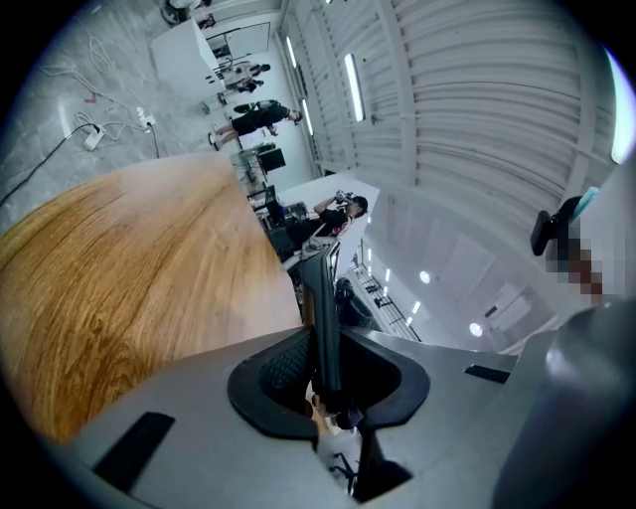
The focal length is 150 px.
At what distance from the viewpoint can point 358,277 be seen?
22.719 feet

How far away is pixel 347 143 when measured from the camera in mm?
3169

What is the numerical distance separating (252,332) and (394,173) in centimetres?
307.1

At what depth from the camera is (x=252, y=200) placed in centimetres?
225.6

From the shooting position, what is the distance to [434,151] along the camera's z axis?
1.485m

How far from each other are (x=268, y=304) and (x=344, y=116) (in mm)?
4088

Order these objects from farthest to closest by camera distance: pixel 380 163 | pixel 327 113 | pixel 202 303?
1. pixel 327 113
2. pixel 380 163
3. pixel 202 303

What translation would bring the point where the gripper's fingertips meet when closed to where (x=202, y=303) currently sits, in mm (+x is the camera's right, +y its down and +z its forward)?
(-212, 34, 101)

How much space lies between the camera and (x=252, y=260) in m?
0.538

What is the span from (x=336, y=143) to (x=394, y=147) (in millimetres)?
2409

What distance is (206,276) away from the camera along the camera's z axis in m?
0.249

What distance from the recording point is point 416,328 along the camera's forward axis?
16.578ft

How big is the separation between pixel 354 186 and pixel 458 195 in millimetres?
2282

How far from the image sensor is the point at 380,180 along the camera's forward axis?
8.293 feet

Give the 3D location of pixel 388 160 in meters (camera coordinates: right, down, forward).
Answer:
(1.223, -1.709, 2.413)

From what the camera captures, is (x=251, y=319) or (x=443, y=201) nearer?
(x=251, y=319)

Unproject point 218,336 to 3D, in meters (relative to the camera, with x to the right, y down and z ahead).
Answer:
(-0.181, 0.146, 0.212)

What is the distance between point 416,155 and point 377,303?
5.879 metres

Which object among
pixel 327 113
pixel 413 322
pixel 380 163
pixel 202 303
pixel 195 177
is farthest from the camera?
pixel 413 322

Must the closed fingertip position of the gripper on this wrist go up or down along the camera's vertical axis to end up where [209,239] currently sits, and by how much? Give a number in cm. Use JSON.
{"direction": "up", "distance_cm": 8.5}

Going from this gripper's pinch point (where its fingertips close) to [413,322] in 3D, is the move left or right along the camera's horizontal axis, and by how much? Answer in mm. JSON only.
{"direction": "right", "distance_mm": 3711}

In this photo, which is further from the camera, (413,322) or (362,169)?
(413,322)

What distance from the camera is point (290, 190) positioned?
9.401 feet

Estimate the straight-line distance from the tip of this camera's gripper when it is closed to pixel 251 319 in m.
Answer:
0.335

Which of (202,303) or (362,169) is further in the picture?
(362,169)

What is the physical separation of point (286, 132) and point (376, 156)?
3.561m

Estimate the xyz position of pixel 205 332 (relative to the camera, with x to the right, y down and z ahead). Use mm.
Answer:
(-186, 128, 188)
